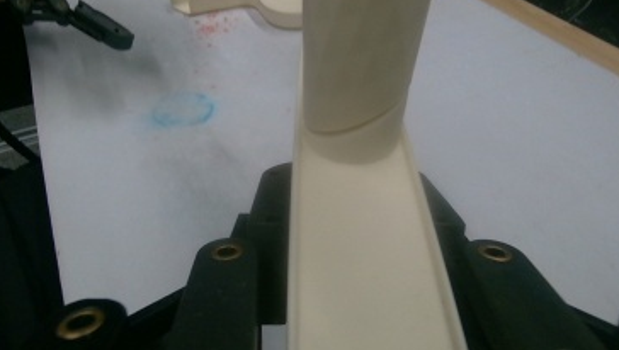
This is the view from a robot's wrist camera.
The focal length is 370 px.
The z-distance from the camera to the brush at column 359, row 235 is 7.8cm.
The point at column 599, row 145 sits 29.5cm from the camera.
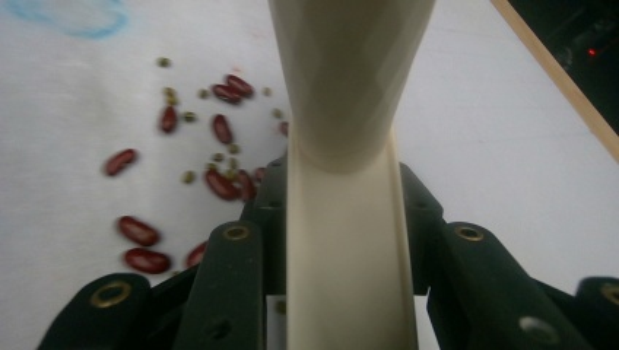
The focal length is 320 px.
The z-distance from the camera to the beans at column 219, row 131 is 15.0cm.
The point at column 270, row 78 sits 18.1cm from the camera.
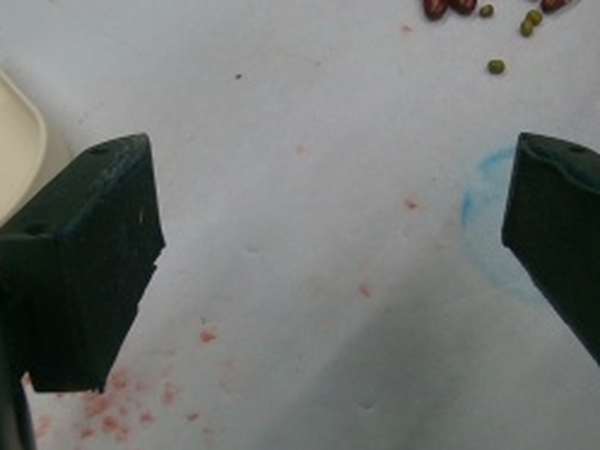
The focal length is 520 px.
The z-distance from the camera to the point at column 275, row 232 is 15.8cm.
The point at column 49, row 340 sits 7.8cm from the camera.
